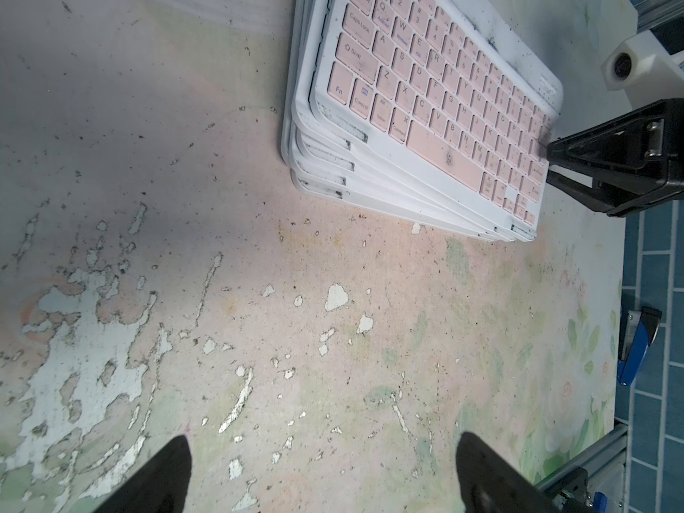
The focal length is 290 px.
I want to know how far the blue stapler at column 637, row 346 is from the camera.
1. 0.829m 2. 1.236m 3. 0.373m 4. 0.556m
4.
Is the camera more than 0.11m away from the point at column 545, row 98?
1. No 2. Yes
2.
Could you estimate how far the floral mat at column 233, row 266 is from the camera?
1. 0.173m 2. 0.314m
1.
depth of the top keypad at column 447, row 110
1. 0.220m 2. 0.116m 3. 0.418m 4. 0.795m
1.
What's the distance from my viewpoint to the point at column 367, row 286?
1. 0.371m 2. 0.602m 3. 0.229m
3.
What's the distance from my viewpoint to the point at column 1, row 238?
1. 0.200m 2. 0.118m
2.
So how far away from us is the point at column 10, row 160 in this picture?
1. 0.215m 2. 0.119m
2.
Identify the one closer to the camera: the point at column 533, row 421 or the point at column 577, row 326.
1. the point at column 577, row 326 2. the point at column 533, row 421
2.
